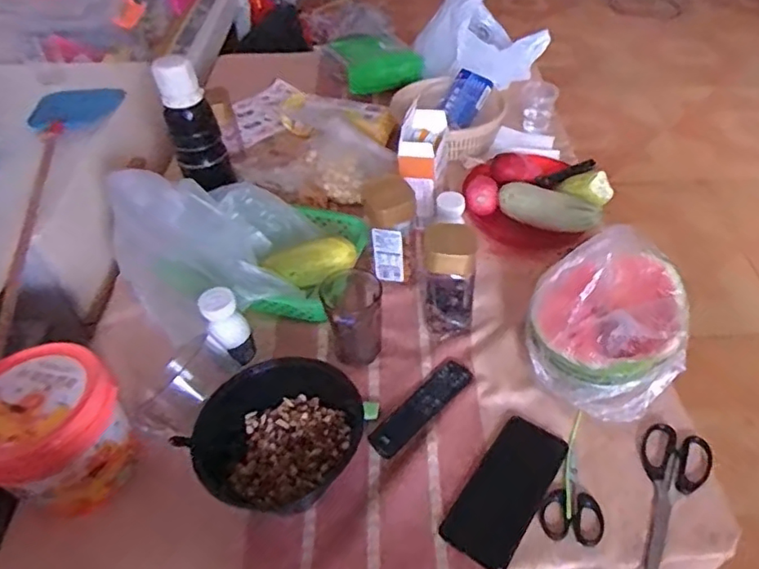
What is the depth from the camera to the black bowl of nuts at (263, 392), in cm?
62.8
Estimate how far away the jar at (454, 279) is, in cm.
74.6
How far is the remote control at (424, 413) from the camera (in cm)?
68.8
